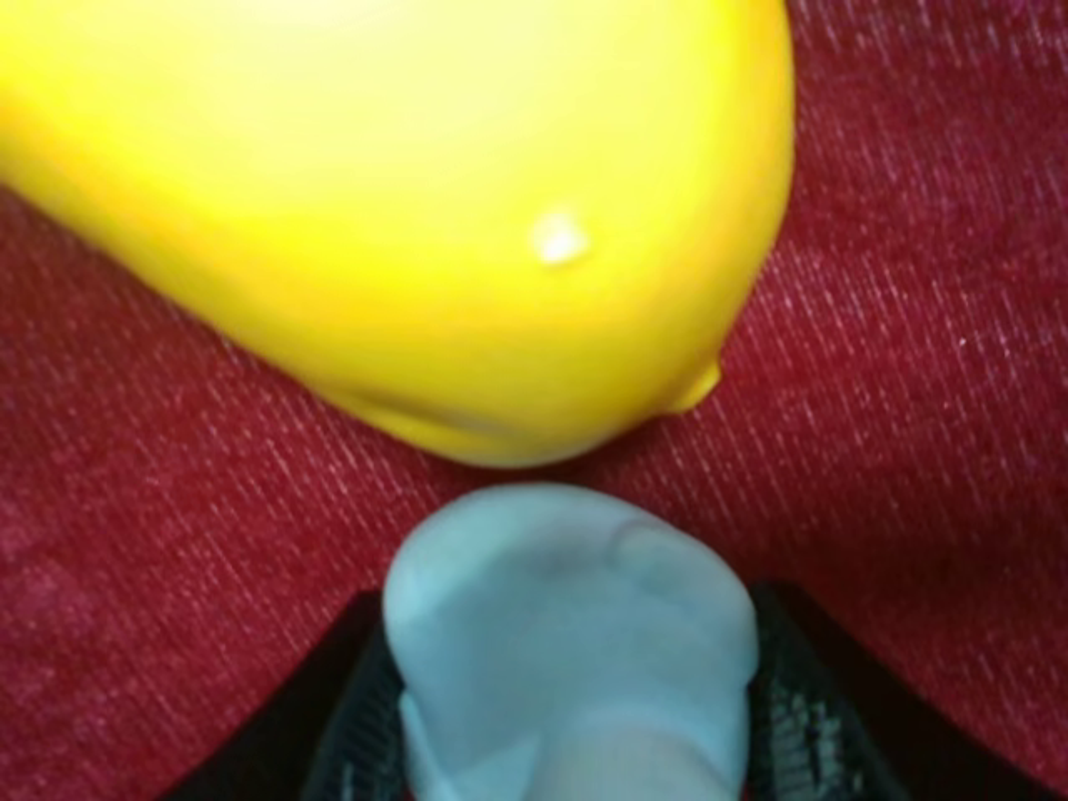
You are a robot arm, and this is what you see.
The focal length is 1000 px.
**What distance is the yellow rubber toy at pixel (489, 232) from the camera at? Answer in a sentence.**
From the viewpoint of this photo, the yellow rubber toy at pixel (489, 232) is 6.8 cm away.

